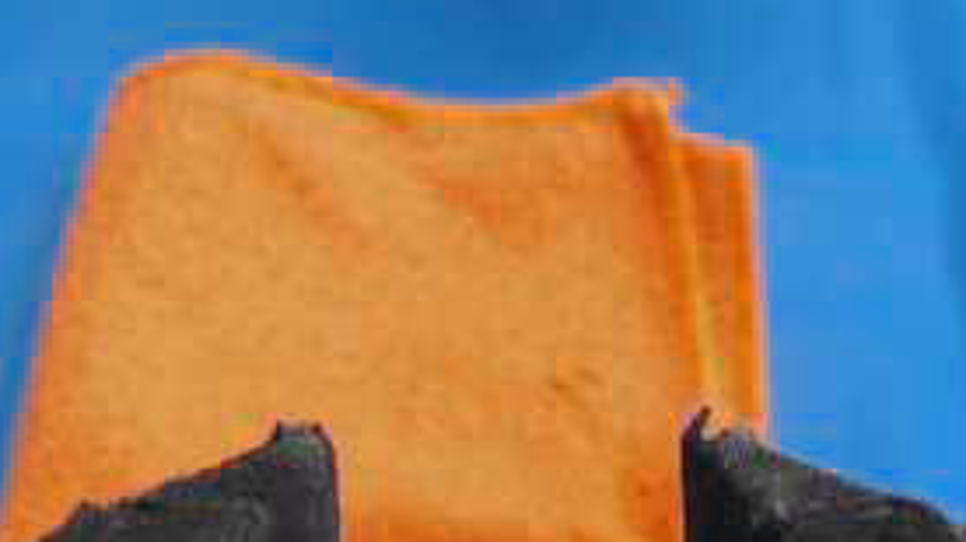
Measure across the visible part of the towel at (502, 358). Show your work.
Real span ~ 14.6 cm
Edge pixels: (44, 327), (763, 377)
Apparent span = sqrt((763 - 44)**2 + (377 - 327)**2) = 721 px
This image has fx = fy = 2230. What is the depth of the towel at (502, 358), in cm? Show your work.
Depth = focal length * real span / apparent span = 2230 * 14.6 / 721 = 45.2 cm
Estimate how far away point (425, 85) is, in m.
0.544
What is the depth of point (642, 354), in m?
0.455
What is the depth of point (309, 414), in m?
0.436
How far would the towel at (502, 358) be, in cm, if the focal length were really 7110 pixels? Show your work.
Depth = focal length * real span / apparent span = 7110 * 14.6 / 721 = 144.0 cm
